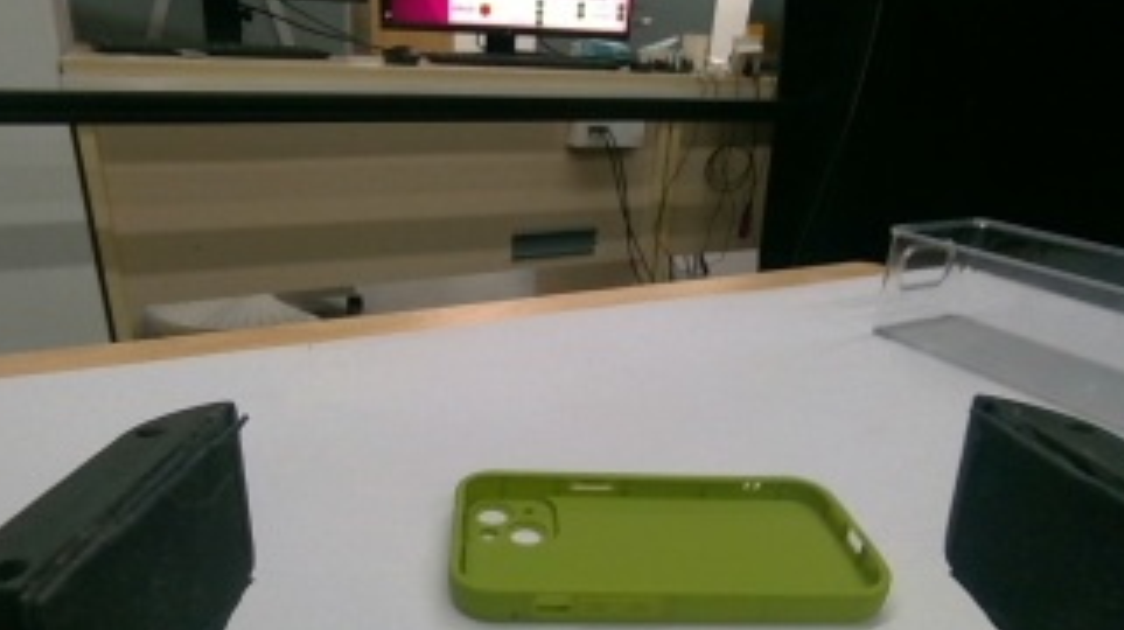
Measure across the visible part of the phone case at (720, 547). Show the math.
True size ~ 15.4 cm
Edges: (453, 547), (873, 547)
Size in the image = 873 - 453 = 420 px
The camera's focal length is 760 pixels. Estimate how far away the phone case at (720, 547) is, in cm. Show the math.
Distance = focal length * true size / size in the image = 760 * 15.4 / 420 = 27.9 cm
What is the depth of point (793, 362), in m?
0.476
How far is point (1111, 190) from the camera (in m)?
1.127
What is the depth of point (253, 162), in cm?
138.6
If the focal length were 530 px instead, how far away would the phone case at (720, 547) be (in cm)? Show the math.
Distance = focal length * true size / size in the image = 530 * 15.4 / 420 = 19.4 cm
